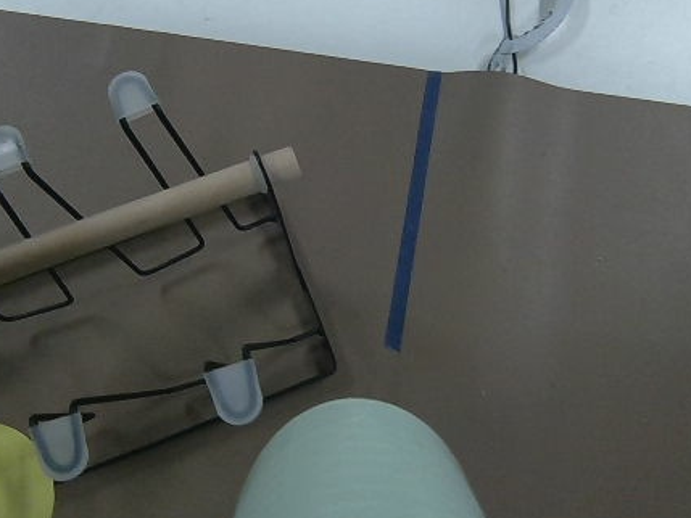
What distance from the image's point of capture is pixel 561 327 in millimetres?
482

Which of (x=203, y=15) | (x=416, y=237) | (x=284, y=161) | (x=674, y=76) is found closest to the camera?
(x=284, y=161)

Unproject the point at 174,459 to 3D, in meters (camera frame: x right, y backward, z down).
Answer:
(-0.104, -0.457, 0.122)

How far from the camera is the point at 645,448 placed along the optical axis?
46.1 cm

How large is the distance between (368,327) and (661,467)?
192mm

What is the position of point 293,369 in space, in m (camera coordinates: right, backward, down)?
(-0.032, -0.471, 0.069)

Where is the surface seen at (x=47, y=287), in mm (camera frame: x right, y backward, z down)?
(-196, -485, 19)

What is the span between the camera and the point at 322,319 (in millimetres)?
482

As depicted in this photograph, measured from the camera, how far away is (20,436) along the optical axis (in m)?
0.36

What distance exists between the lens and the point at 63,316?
1.573ft

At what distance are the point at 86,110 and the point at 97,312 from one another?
15.0 centimetres

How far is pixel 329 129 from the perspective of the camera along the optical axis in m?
0.52

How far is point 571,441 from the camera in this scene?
0.46 meters

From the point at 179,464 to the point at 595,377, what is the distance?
260 millimetres

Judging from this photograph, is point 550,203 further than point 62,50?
No

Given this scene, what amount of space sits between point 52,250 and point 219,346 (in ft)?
0.57

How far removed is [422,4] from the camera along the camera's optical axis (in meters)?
0.64

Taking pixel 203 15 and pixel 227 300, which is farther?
pixel 203 15

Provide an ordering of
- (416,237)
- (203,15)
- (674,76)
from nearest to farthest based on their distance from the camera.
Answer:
(416,237) → (674,76) → (203,15)

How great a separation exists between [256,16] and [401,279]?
0.946 ft

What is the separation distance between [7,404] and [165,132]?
0.21 meters

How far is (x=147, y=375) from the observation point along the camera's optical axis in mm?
469
